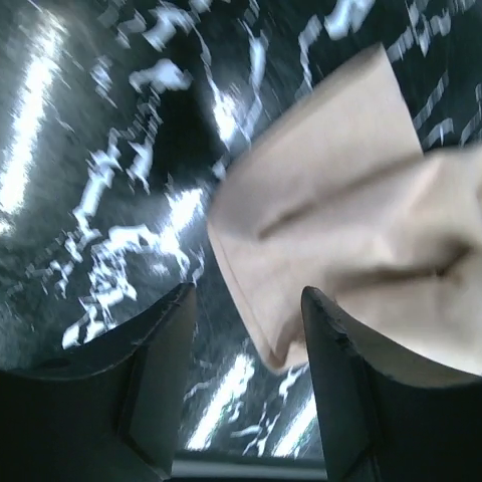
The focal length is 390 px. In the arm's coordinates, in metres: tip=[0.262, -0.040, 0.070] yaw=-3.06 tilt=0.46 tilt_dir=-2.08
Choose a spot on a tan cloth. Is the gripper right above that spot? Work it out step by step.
Tan cloth: pixel (443, 248)
Where the gripper would land: (218, 229)
Error right in the image ≈ 0.117 m
Error up in the image ≈ -0.013 m
Image right, in the arm's axes = (cos(yaw), sin(yaw)) = (cos(-3.06), sin(-3.06)) = (-0.997, -0.082)
Image up, in the arm's axes = (-sin(yaw), cos(yaw)) = (0.082, -0.997)
Move = error right × image right + error up × image up = 0.117 × (-0.997, -0.082) + (-0.013) × (0.082, -0.997) = (-0.118, 0.003) m
Goal = tip + move = (0.262, -0.040) + (-0.118, 0.003) = (0.144, -0.037) m
Distance to move = √((-0.118)² + 0.003²) = 0.118 m
Lined up (within 0.02 m)? 0.118 ≥ 0.02, so no
